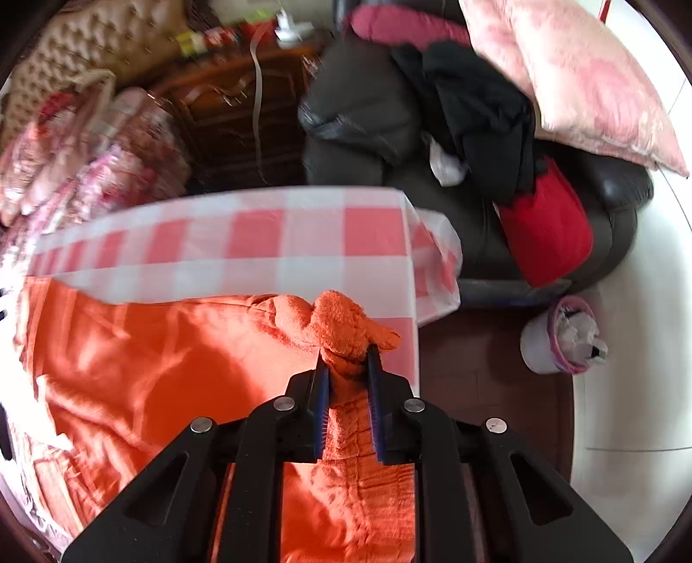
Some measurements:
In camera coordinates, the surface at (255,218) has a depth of 25.0 centimetres.
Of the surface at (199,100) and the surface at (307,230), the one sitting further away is the surface at (199,100).
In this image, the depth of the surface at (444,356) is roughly 74.9 centimetres.
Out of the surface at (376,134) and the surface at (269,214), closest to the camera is the surface at (269,214).
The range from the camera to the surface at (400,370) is 19.4 centimetres.
